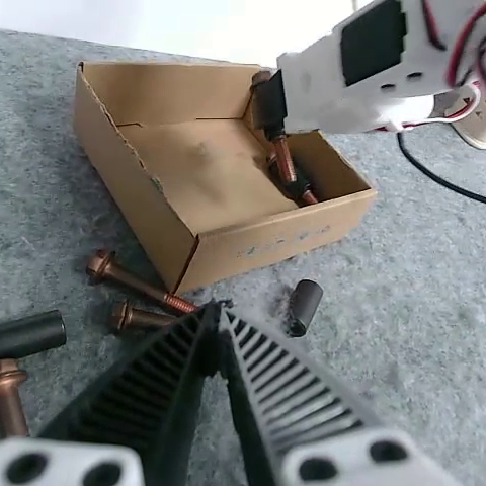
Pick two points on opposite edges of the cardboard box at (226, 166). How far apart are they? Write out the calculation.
Real size ≈ 16.0 cm
Edges: (164, 64), (282, 258)
Size in pixels = √((282 - 164)² + (258 - 64)²) = 227 px
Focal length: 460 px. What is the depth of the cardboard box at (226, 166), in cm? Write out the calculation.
Distance = focal length × real size / size in pixels = 460 × 16.0 / 227 = 32.4 cm
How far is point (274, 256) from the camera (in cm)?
29.6
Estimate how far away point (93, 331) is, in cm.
23.6
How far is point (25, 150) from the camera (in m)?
0.299
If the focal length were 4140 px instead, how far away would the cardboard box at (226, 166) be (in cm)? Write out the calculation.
Distance = focal length × real size / size in pixels = 4140 × 16.0 / 227 = 291.8 cm
